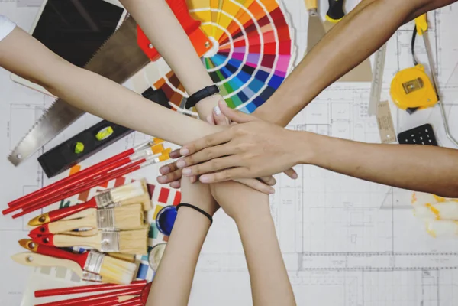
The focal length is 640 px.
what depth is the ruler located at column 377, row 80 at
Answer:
1097mm.
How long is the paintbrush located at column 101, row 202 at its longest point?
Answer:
209mm.
